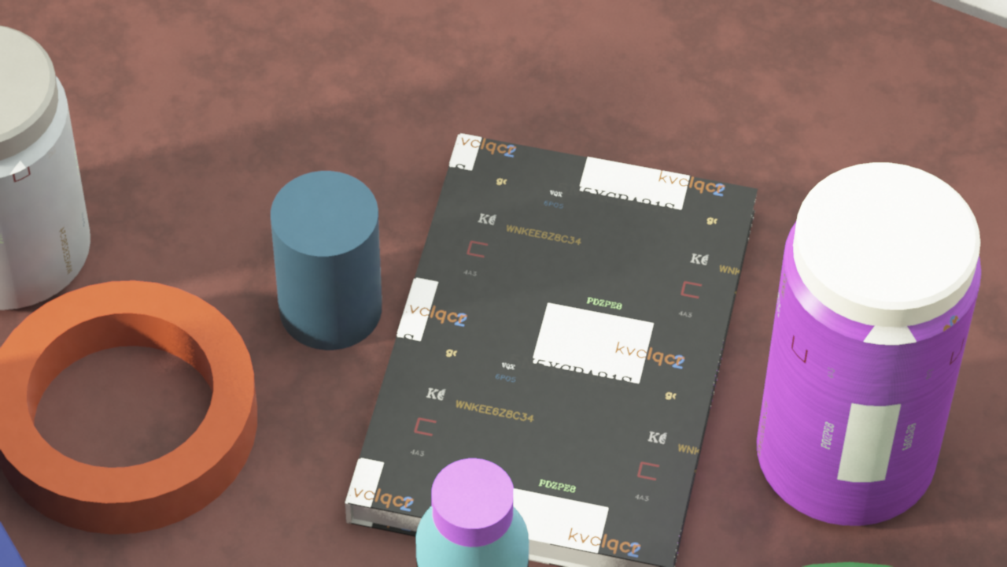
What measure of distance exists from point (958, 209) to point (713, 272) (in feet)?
0.569

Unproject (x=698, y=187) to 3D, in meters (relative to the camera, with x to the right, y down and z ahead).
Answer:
(0.085, -0.041, 1.258)

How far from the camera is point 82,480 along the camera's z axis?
1.158 metres

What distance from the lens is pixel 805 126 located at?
4.263 ft

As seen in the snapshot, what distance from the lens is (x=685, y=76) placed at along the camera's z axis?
51.80 inches

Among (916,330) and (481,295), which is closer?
(916,330)

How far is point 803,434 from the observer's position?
44.59 inches

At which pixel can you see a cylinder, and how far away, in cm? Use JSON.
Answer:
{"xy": [327, 260], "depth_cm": 117.4}

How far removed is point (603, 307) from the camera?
1220mm

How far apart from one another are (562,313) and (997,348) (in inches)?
7.29

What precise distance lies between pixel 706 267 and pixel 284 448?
0.195m

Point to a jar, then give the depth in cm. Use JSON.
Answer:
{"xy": [868, 342], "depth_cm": 106.8}

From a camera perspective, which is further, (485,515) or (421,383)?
(421,383)

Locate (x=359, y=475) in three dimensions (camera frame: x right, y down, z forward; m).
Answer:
(-0.058, 0.077, 1.170)

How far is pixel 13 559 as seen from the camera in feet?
3.488

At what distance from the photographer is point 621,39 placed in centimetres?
132.8

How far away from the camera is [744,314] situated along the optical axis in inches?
48.75

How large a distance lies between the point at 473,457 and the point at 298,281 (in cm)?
10.2

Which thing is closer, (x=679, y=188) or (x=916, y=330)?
(x=916, y=330)
